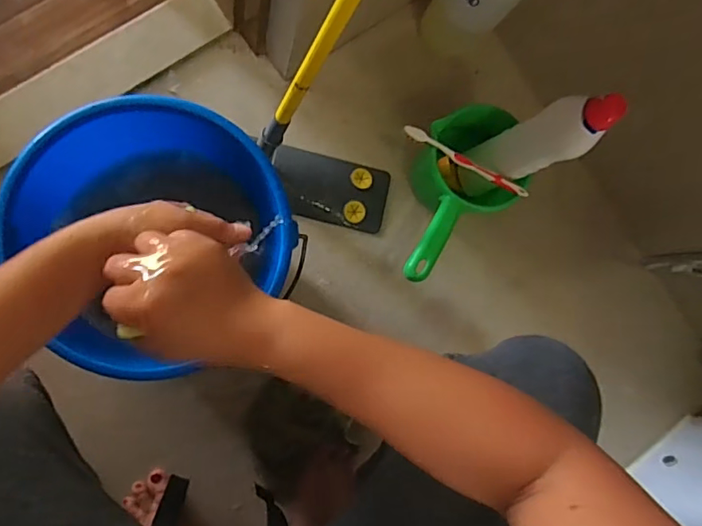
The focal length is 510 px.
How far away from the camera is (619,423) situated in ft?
2.763

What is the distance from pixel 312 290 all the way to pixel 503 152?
12.23 inches

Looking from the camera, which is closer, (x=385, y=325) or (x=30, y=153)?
(x=30, y=153)

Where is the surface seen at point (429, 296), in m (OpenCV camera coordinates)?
(0.112, 0.050, 0.774)

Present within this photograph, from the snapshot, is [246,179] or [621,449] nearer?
[246,179]

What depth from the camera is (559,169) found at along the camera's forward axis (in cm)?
77.6

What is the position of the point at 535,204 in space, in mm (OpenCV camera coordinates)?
(265, -86, 788)

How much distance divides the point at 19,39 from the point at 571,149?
0.794 meters

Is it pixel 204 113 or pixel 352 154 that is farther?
pixel 352 154

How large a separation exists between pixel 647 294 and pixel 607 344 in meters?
0.096

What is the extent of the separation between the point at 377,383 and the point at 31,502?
29.8 centimetres

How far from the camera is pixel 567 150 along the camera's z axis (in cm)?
61.3

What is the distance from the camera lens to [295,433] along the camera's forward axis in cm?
68.5

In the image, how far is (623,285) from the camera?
826 mm

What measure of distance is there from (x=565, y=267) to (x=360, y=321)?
31.9 centimetres

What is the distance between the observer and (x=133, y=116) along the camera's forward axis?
1.522 feet

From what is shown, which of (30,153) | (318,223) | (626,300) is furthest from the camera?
(626,300)

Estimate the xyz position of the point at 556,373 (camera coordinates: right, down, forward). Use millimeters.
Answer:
(176, 97, 468)

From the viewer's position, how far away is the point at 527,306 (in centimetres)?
79.3

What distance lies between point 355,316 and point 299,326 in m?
0.422

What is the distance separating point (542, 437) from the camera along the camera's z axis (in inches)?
12.16

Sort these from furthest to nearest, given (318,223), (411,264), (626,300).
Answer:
(626,300)
(318,223)
(411,264)

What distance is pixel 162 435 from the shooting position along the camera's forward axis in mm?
686
